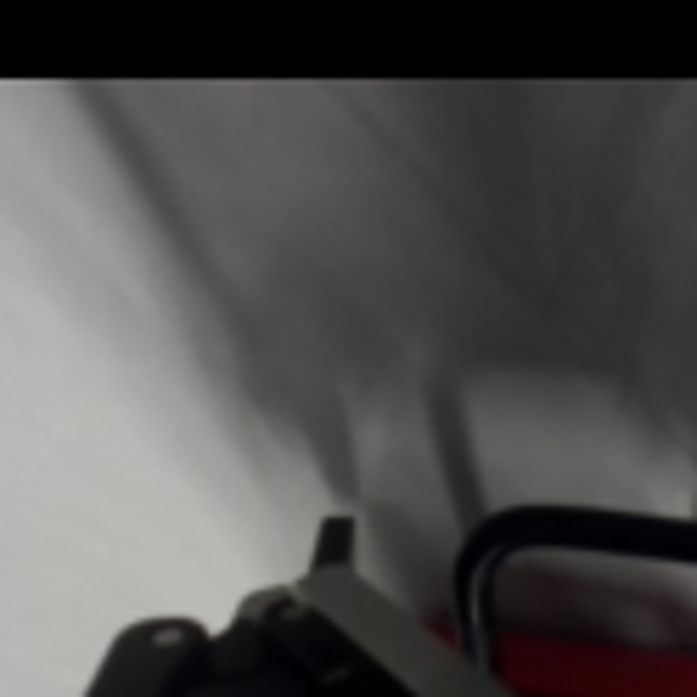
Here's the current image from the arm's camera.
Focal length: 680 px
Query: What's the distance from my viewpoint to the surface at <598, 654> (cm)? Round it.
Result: Looks like 17 centimeters.
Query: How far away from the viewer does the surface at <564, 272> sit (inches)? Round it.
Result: It's roughly 5 inches from the lens.
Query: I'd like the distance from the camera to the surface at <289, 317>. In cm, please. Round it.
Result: 15 centimeters or so.
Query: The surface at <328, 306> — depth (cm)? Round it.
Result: Around 15 centimeters.
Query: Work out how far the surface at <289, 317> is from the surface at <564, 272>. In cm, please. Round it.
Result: I'd say 6 centimeters.
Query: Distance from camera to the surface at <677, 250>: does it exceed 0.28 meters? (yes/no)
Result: no
